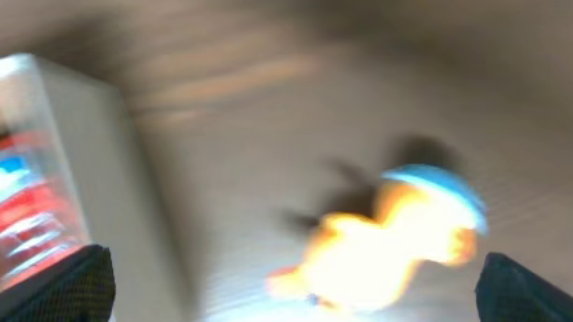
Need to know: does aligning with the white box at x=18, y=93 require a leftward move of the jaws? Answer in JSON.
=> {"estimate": true}
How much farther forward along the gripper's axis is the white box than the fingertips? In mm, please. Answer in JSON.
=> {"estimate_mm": 150}
